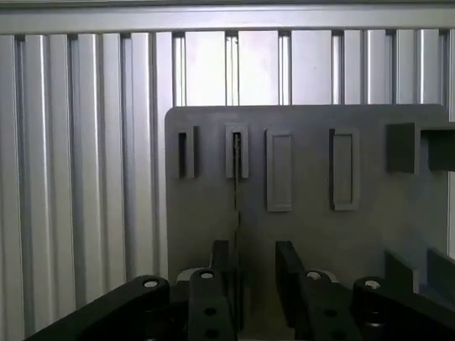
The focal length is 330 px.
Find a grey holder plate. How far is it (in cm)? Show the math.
Position in the image: (339, 183)
Opposite edges: (167, 222), (447, 218)
Apparent size = √((447 - 167)² + (222 - 218)²) = 280 px
Physical size ≈ 20.7 cm
Distance from the camera = focal length × physical size / apparent size = 330 × 20.7 / 280 = 24.4 cm
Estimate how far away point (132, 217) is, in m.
0.25
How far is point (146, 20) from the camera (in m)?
0.25
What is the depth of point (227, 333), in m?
0.07
